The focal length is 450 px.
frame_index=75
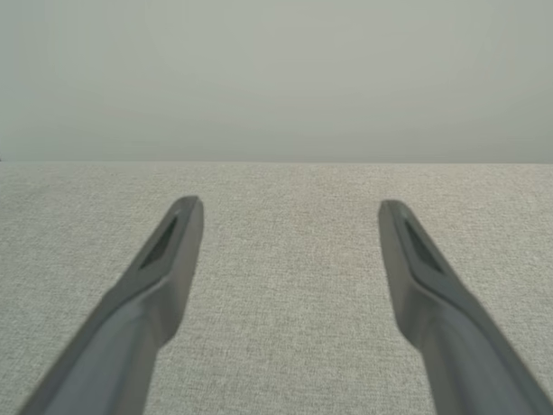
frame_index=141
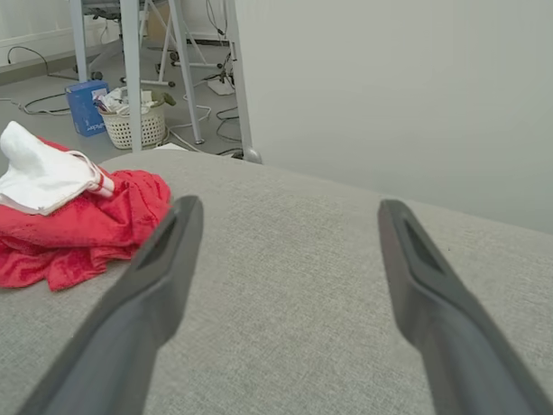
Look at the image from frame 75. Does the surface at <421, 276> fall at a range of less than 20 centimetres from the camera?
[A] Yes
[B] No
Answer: A
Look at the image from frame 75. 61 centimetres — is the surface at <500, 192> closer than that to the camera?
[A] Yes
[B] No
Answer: A
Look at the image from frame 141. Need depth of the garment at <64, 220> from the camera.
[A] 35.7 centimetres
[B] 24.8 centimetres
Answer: A
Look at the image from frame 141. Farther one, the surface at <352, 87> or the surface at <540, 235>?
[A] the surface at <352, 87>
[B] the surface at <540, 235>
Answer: A
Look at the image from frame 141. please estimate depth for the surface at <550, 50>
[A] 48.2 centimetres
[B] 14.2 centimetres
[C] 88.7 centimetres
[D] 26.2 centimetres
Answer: A
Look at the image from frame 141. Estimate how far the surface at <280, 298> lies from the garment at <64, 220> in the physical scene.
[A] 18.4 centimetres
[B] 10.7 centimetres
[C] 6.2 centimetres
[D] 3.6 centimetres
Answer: A
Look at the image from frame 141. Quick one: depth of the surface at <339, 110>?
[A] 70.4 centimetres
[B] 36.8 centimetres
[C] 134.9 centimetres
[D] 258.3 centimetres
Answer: A
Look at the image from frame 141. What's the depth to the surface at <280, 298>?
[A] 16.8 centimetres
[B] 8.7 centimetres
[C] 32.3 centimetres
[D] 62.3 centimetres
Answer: C
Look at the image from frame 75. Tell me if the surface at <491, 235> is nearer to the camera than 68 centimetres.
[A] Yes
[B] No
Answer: A
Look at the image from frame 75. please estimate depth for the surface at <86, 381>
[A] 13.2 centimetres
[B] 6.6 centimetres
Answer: B
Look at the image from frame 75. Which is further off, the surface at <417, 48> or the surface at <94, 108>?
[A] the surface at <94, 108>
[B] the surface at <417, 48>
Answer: A
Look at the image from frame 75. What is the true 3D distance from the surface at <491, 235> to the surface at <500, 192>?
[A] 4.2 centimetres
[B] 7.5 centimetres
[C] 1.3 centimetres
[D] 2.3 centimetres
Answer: B
